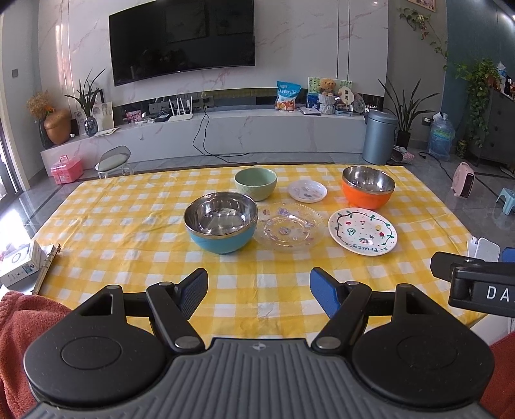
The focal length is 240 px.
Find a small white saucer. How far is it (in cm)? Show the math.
Location: (306, 191)
Edge pixels: (289, 184), (324, 198)
Size in pixels = √((324 − 289)² + (198 − 184)²) = 38 px
True size ≈ 9.4 cm
Depth = focal length × true size / size in pixels = 240 × 9.4 / 38 = 59.4 cm
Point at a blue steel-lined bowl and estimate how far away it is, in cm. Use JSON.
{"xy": [221, 222], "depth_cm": 43.4}
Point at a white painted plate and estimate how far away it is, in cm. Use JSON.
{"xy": [362, 231], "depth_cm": 45.3}
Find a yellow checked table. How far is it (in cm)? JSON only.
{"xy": [129, 226], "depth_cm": 49.1}
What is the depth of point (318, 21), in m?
1.429
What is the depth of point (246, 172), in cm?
57.6
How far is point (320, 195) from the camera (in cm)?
56.9
